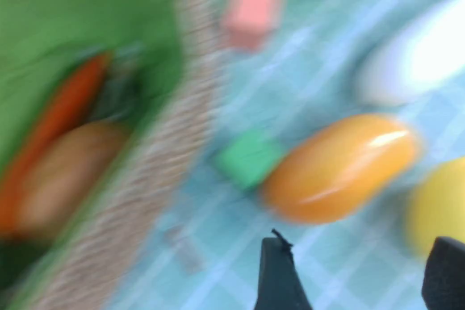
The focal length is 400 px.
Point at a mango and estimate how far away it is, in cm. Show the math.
Position in the image: (338, 167)
Edge pixels: (281, 215), (398, 121)
Size in the image = √((398 - 281)² + (215 - 121)²) = 150 px
Real size ≈ 10.7 cm
Depth = focal length × real size / size in the image = 400 × 10.7 / 150 = 28.5 cm
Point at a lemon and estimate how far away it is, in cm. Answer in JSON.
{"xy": [450, 200], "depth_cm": 28.1}
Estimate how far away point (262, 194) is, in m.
0.32
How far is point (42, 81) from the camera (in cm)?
28.9
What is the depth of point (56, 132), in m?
0.26
